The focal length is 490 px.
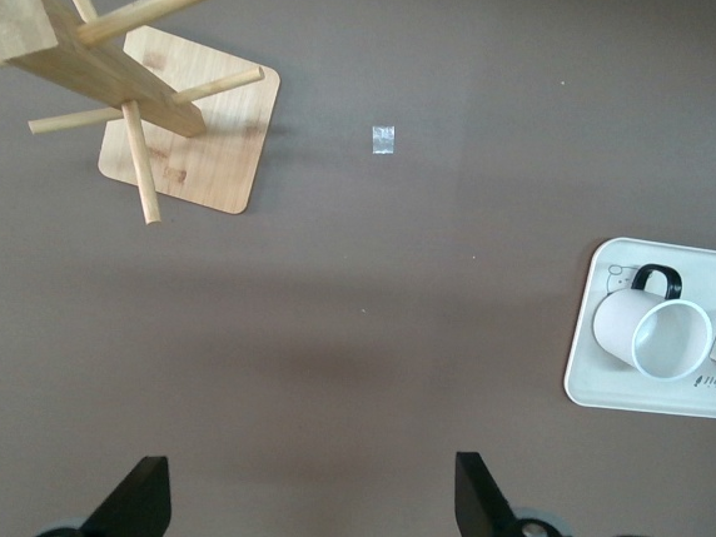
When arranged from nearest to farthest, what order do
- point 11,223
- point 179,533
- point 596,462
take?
point 11,223, point 179,533, point 596,462

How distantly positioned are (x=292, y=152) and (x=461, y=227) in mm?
213

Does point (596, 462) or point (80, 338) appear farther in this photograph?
point (596, 462)

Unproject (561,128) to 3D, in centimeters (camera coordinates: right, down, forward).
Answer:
(23.5, -16.2, 57.0)

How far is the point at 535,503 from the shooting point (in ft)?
2.128

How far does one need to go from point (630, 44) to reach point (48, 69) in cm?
59.3

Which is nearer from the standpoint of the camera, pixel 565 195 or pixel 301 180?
pixel 301 180

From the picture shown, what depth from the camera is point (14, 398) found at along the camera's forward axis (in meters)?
0.545

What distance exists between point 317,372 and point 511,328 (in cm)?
24.5

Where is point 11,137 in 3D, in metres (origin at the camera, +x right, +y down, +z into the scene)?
(-0.365, -0.139, 0.502)

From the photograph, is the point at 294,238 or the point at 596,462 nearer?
the point at 294,238

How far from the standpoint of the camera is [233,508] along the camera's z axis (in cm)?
59.9

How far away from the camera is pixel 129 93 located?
0.293 metres

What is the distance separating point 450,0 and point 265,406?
0.506 meters

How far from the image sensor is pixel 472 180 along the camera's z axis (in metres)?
0.568

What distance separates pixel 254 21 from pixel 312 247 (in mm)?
247

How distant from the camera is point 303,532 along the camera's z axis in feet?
2.020

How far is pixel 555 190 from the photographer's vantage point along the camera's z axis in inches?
22.90

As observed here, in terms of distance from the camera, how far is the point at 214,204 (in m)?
0.533

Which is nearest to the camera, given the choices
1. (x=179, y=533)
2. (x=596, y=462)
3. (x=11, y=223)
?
(x=11, y=223)

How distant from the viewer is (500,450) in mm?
629

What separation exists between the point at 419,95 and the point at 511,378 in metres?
0.361

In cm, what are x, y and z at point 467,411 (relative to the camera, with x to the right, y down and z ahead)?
(13.9, 18.2, 61.4)
